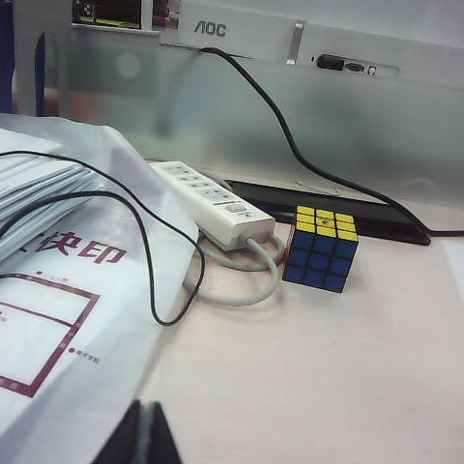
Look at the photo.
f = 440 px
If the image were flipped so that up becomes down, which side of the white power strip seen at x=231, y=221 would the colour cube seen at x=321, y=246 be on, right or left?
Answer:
right
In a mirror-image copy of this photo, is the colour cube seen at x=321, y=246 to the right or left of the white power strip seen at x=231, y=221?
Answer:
left
